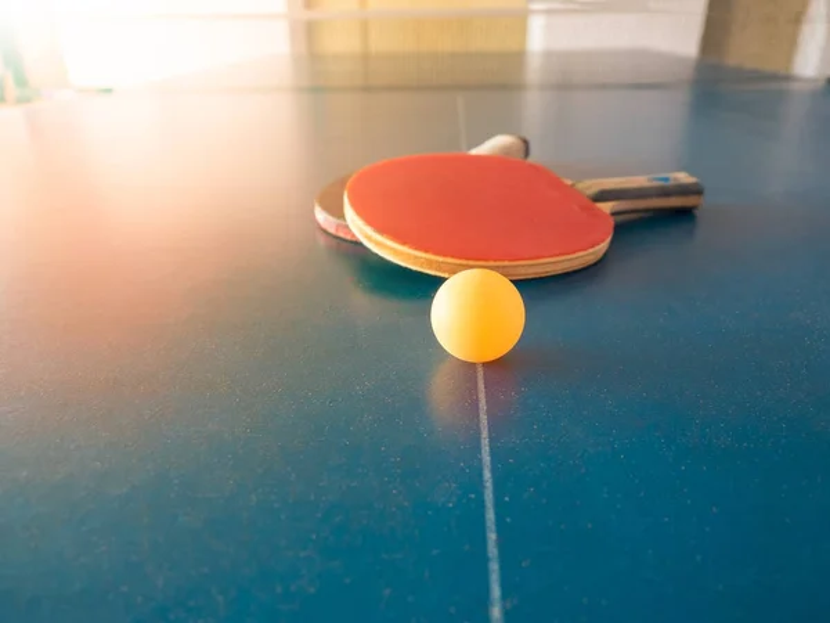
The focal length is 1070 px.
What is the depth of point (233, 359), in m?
0.482
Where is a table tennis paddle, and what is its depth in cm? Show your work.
Pixel: (497, 212)
Edges: (345, 212), (699, 204)
Span in pixels = sqrt((699 - 345)^2 + (212 - 204)^2) = 354 px
Real span ≈ 19.3 cm
Depth = focal length * real span / span in pixels = 1070 * 19.3 / 354 = 58.3 cm
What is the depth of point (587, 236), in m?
0.569
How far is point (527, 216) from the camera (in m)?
0.577
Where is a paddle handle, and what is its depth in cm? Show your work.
Pixel: (643, 193)
Edges: (574, 187), (702, 193)
Span in pixels = sqrt((702 - 574)^2 + (193 - 187)^2) = 128 px
Real span ≈ 7.8 cm
Depth = focal length * real span / span in pixels = 1070 * 7.8 / 128 = 65.2 cm
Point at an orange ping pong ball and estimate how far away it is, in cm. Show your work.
Pixel: (477, 314)
Edges: (433, 299), (523, 330)
Span in pixels = sqrt((523 - 433)^2 + (330 - 299)^2) = 95 px
Real span ≈ 4.2 cm
Depth = focal length * real span / span in pixels = 1070 * 4.2 / 95 = 47.3 cm
